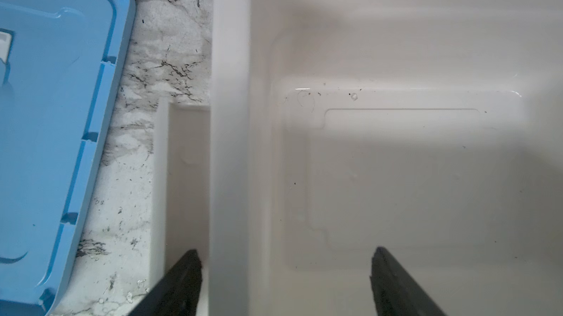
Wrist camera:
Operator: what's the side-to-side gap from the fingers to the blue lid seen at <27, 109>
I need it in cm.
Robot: 24.8 centimeters left
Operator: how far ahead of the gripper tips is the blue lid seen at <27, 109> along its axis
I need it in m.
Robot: 0.158 meters
